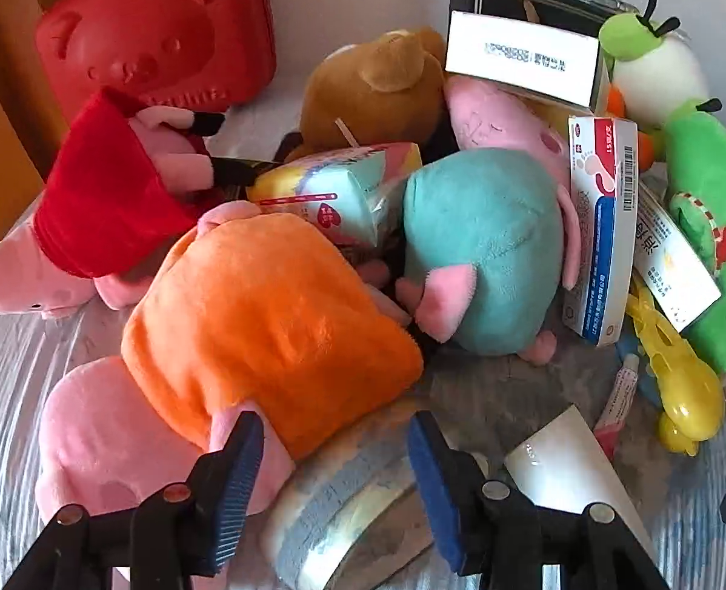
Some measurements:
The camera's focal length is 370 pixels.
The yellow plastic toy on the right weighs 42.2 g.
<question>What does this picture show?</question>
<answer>A two-fingered black gripper is over a cluttered pile of plush toys, small boxes, a roll of tape and other items on a silvery surface.</answer>
<question>Estimate the camera's range to the orange-dressed pink pig plush at 260,330. Tell me briefly.</question>
<answer>Estimated at 12.2 cm.</answer>
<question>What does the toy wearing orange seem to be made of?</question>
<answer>Soft plush fabric</answer>
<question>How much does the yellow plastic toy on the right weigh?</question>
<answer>42.2 g</answer>
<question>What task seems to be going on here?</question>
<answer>Picking up items from a cluttered pile</answer>
